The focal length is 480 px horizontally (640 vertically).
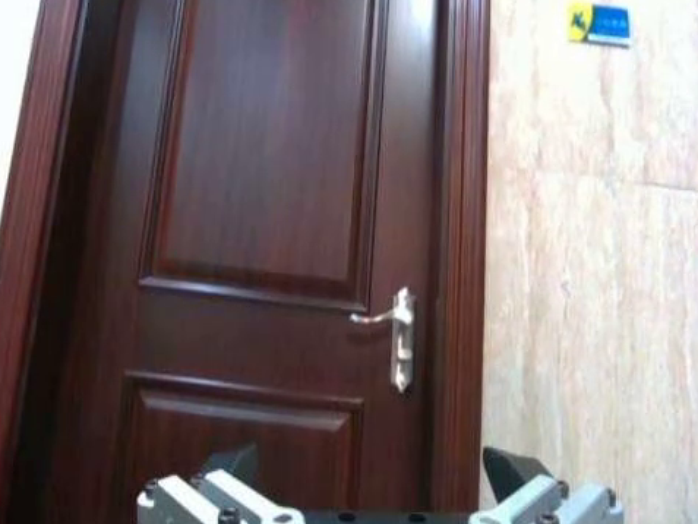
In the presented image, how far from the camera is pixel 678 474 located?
77.2cm

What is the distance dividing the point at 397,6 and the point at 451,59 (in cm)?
19.4

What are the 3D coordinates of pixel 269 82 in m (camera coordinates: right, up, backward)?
(-0.164, 0.276, -0.997)

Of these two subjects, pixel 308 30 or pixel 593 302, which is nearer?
pixel 593 302

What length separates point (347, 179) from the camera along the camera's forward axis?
960mm

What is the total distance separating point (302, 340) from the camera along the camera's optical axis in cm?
89.1

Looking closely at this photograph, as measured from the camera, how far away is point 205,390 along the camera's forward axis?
2.835 feet

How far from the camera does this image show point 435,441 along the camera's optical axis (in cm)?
79.6

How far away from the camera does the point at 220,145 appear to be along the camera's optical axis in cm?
96.5

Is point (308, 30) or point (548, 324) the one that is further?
point (308, 30)

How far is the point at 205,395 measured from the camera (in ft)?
2.829

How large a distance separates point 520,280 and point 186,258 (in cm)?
61.8

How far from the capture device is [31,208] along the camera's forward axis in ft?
2.606

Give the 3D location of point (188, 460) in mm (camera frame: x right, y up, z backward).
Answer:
(-292, -270, -842)

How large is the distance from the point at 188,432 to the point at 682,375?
87.3 centimetres

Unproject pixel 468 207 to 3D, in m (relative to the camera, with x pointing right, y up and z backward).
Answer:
(0.209, 0.071, -0.837)

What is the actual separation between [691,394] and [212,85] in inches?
38.93

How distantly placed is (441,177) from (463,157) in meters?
0.063

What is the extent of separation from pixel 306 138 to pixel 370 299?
11.03 inches

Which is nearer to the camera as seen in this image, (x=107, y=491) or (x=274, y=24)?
(x=107, y=491)

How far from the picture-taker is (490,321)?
0.814 m
